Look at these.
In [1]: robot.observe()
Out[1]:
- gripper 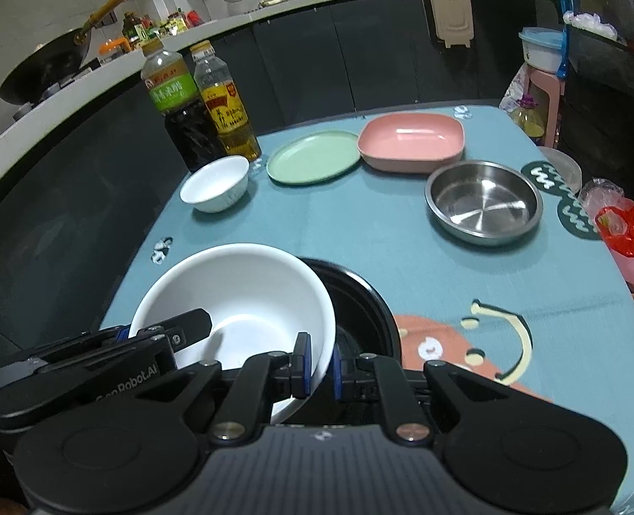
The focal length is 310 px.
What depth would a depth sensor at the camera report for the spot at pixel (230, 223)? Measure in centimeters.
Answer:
Around 38.5cm.
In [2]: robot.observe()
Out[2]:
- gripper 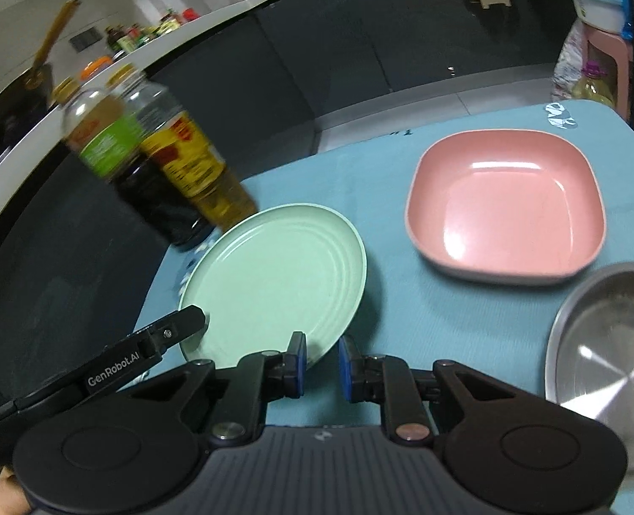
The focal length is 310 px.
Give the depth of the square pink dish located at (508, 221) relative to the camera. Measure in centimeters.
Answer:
Around 19.2cm.
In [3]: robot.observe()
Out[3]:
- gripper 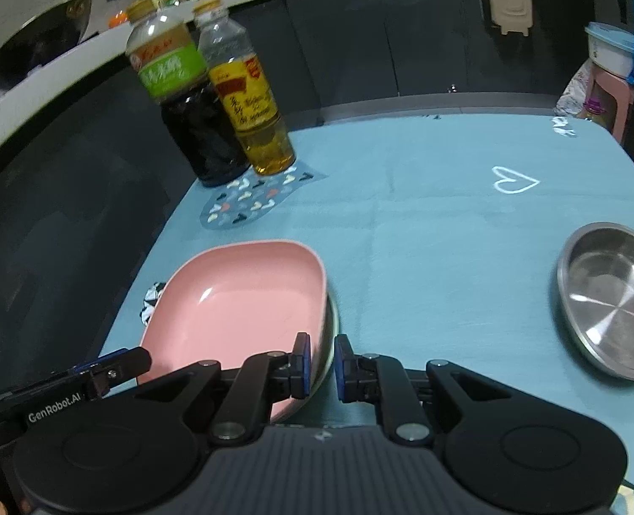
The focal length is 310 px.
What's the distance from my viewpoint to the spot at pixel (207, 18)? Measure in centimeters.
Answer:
Around 22.1cm.
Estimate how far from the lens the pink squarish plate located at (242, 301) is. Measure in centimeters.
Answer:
Around 21.5cm.
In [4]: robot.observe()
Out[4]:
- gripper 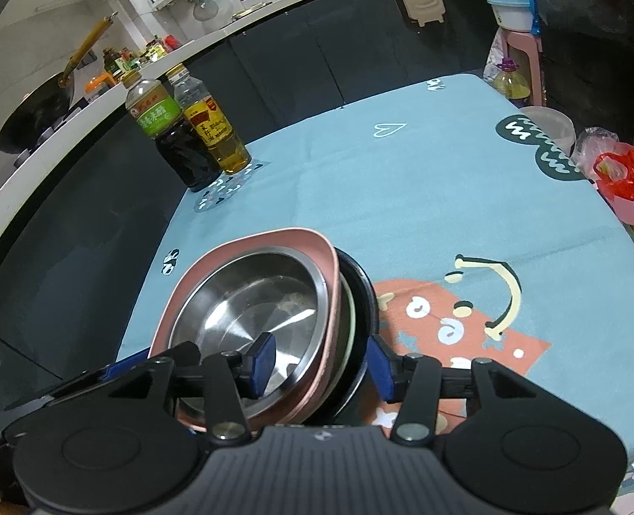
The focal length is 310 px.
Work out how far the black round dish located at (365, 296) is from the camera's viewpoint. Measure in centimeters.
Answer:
Around 16.0cm.
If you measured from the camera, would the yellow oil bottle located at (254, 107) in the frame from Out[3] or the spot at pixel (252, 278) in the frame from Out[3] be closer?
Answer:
The spot at pixel (252, 278) in the frame from Out[3].
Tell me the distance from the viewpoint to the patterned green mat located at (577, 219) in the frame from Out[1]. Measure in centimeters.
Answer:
Around 24.5cm.
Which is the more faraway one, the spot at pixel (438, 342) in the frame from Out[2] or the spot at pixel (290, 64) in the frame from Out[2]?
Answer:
The spot at pixel (290, 64) in the frame from Out[2].
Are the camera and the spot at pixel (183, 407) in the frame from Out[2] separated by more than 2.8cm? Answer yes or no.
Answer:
Yes.
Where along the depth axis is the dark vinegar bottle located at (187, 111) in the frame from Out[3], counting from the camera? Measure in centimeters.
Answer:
Around 30.4cm.
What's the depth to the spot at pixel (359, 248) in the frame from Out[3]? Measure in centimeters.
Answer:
Around 24.6cm.
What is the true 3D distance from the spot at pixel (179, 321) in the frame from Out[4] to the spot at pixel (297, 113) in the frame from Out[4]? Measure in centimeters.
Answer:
Around 158.0cm.
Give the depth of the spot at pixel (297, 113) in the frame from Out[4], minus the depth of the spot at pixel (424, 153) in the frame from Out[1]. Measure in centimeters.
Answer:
116.6cm.
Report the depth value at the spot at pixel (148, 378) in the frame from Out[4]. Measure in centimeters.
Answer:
Around 7.9cm.
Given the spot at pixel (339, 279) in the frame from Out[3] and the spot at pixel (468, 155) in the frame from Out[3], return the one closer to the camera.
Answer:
The spot at pixel (339, 279) in the frame from Out[3].
